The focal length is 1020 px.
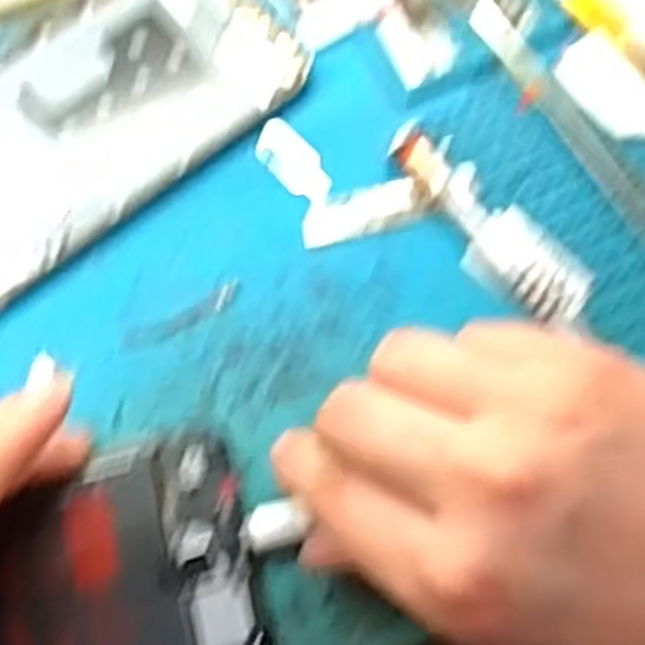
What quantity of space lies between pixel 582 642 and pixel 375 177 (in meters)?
0.17

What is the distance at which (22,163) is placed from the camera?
35.1 centimetres

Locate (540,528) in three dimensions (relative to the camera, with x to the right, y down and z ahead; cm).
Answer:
(4.7, 4.4, 22.1)

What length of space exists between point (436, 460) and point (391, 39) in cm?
18.3

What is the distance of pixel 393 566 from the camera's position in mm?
236

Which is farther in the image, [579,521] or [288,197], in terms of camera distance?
[288,197]

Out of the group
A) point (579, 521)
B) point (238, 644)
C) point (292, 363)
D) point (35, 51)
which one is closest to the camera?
point (579, 521)

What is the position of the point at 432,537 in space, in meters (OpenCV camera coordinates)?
(0.025, 0.048, 0.231)

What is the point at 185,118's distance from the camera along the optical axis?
0.35 m

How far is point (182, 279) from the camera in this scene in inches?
13.26

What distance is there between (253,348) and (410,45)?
12.4 centimetres

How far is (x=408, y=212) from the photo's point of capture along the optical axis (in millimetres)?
338

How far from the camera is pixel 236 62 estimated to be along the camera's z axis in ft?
1.17

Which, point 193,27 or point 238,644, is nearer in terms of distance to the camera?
point 238,644

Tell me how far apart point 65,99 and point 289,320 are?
11.1 cm

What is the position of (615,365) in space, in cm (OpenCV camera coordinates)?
(7.2, 1.0, 24.5)

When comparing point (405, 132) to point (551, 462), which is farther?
point (405, 132)

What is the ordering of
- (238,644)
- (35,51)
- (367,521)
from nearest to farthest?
(367,521)
(238,644)
(35,51)

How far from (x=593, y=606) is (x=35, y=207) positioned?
0.22 m

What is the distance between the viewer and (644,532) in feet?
0.72

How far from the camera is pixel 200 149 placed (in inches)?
13.82

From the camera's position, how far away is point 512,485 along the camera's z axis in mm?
222

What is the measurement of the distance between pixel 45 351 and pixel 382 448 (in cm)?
13.1
